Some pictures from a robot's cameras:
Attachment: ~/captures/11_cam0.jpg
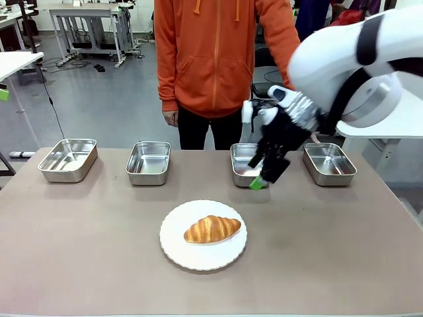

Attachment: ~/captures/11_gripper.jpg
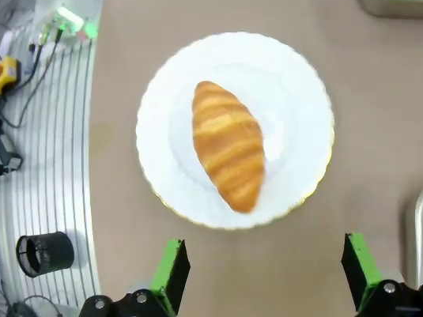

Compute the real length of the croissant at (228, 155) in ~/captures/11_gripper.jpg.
12.5 centimetres
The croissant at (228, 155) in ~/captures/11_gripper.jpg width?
6.8 centimetres
